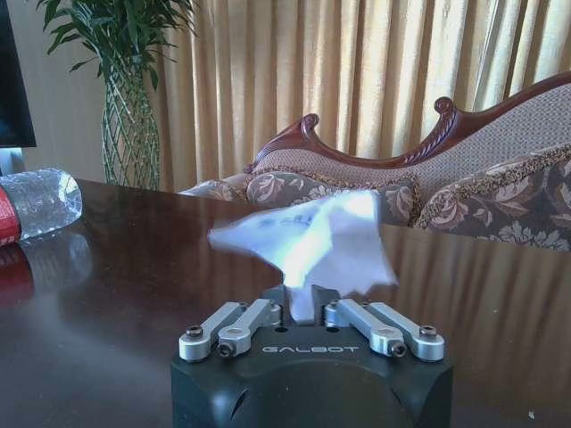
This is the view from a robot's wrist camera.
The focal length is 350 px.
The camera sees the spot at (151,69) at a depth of 191 centimeters.
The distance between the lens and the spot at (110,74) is 178 centimeters.
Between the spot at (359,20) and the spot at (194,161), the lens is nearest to the spot at (359,20).
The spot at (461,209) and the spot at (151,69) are 171 centimeters apart.
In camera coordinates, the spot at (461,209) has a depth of 115 centimeters.
